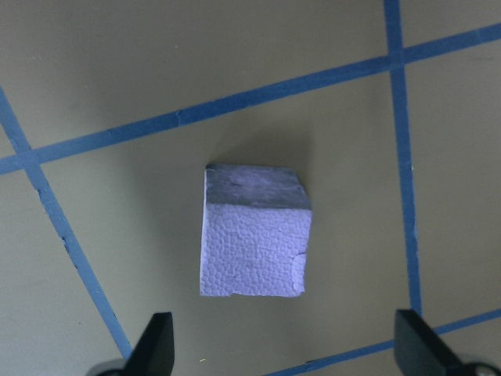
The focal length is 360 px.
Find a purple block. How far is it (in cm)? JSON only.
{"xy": [255, 240], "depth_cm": 19.3}
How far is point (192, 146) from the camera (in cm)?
23.3
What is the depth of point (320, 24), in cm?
21.4
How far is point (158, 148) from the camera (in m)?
0.231
